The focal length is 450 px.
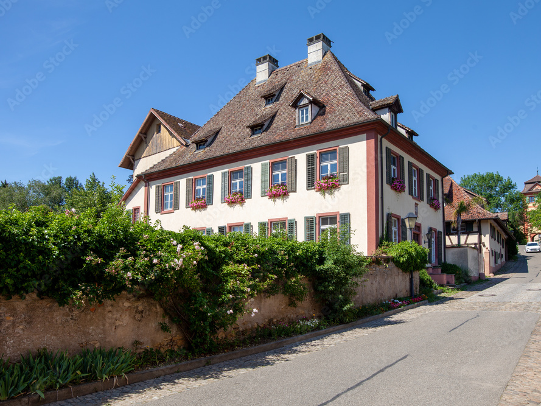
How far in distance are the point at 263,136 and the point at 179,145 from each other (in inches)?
279

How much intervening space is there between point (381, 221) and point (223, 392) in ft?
42.2

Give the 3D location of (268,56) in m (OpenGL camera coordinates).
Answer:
(-0.14, 8.66, -26.80)

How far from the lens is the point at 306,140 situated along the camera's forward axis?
19596 millimetres

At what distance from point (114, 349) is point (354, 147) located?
1348 cm

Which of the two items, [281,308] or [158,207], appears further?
[158,207]

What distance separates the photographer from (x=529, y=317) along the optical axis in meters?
12.5

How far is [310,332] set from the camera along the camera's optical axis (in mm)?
10811

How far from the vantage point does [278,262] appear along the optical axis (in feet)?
33.2

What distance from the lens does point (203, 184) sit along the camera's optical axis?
2389 centimetres

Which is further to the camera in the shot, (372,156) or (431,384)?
(372,156)

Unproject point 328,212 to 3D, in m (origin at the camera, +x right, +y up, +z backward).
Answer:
(2.42, -0.40, -18.70)

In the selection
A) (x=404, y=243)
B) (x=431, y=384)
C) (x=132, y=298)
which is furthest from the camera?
(x=404, y=243)

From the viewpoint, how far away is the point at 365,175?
704 inches

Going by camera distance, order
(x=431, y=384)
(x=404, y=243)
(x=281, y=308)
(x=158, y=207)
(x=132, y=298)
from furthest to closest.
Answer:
(x=158, y=207) → (x=404, y=243) → (x=281, y=308) → (x=132, y=298) → (x=431, y=384)

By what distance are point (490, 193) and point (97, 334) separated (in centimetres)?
7462

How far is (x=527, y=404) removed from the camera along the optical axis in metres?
5.48

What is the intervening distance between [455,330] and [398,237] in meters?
8.99

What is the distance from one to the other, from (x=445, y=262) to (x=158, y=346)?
20233 mm

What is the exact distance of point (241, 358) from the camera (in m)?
8.39

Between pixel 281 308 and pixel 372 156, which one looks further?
pixel 372 156

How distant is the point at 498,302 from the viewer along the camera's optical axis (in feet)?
53.0

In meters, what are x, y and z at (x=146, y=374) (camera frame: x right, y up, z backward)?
(-1.89, -2.60, -6.92)
